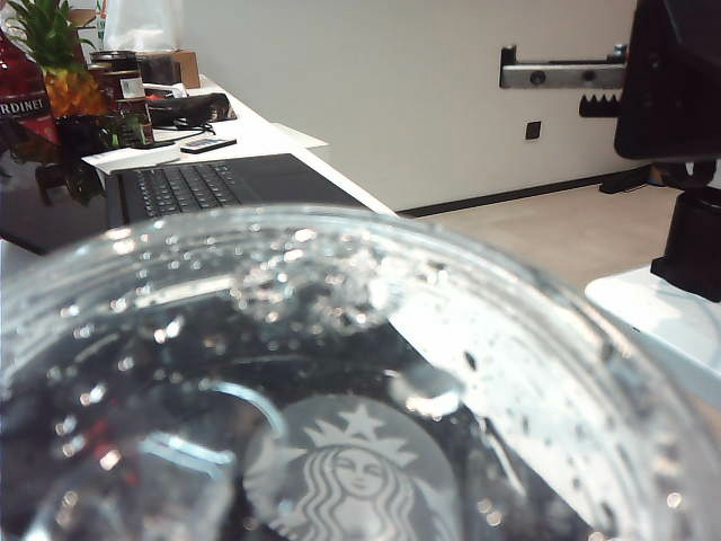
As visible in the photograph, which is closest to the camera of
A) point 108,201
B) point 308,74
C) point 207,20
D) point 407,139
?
point 108,201

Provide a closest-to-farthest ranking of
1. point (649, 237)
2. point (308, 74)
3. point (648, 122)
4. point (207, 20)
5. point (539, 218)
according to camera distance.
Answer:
1. point (648, 122)
2. point (207, 20)
3. point (308, 74)
4. point (649, 237)
5. point (539, 218)

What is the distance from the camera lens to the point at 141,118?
2.322ft

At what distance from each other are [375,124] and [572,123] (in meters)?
1.134

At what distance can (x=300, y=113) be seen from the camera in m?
1.990

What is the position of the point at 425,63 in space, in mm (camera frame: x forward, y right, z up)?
(2140, 230, 868)

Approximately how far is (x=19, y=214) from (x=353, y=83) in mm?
1833

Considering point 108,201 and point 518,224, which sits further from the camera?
point 518,224

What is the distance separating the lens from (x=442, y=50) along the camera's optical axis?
2.149m

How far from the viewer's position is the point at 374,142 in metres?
2.192

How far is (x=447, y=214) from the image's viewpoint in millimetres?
2691

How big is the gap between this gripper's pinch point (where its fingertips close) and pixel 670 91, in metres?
0.181

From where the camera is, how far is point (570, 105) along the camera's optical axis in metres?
2.575

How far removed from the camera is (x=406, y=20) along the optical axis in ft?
6.656

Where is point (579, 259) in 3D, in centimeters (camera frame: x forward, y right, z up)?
(223.3, 91.2, 5.2)

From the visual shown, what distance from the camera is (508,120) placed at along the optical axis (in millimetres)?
2456

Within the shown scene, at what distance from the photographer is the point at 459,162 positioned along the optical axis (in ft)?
8.011

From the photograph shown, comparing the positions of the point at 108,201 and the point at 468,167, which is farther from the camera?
the point at 468,167

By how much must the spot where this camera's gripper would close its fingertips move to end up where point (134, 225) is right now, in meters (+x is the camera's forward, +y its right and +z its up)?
(0.335, -0.188, 0.076)

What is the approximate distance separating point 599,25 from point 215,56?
70.93 inches

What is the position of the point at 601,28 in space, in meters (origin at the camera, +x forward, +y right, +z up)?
(2.451, 1.101, 1.160)

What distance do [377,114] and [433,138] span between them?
0.312 metres

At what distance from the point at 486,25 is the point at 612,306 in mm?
2150

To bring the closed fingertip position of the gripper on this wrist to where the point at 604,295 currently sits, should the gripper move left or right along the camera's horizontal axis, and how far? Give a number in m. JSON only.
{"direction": "right", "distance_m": 0.174}

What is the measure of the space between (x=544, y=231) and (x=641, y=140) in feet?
7.989

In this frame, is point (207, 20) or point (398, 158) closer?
point (207, 20)
